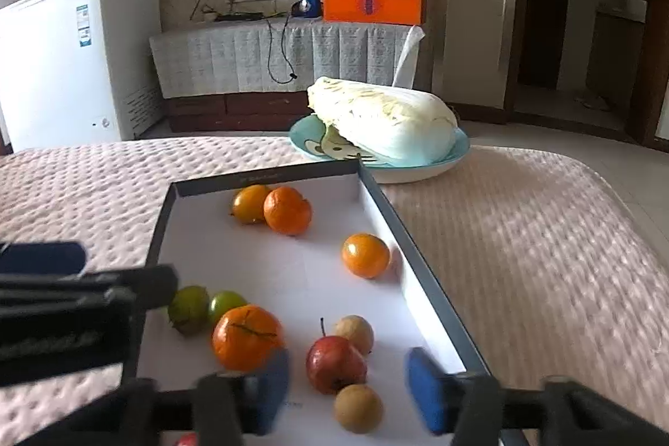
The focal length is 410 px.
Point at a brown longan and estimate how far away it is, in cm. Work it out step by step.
Location: (359, 408)
Opposite edges: (333, 409), (383, 409)
Size in the image = 383 - 333 = 50 px
Actual size ≈ 2.2 cm
Distance = focal length × actual size / size in the image = 410 × 2.2 / 50 = 18.0 cm
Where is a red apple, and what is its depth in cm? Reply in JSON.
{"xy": [333, 363], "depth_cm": 20.6}
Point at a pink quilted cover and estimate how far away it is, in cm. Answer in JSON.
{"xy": [565, 268], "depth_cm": 30.7}
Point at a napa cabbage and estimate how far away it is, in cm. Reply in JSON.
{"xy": [386, 121], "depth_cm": 39.9}
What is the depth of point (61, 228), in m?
0.356
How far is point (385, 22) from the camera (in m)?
1.480
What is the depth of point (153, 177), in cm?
44.2
